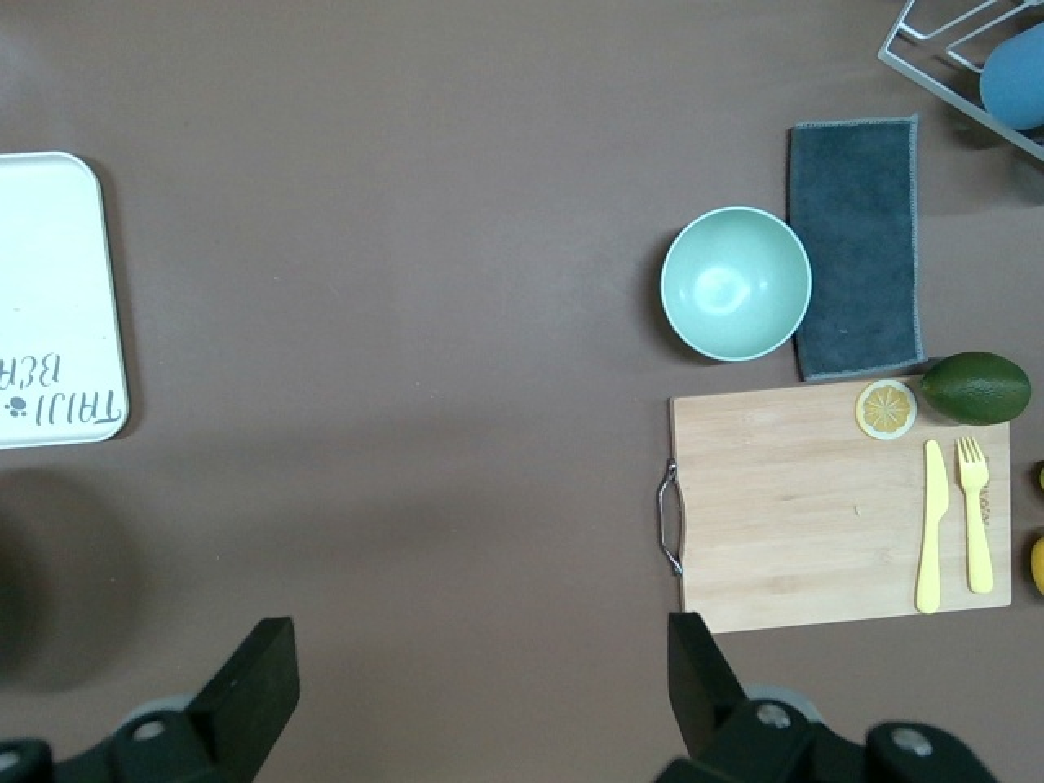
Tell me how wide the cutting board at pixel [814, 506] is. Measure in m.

0.323 meters.

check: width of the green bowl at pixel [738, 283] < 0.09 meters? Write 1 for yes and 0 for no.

0

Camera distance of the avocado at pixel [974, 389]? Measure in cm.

54.1 centimeters.

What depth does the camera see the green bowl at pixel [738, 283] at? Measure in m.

0.585 meters.

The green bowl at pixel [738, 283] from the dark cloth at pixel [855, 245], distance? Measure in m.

0.122 meters.

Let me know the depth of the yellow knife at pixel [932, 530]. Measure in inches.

24.1 inches.

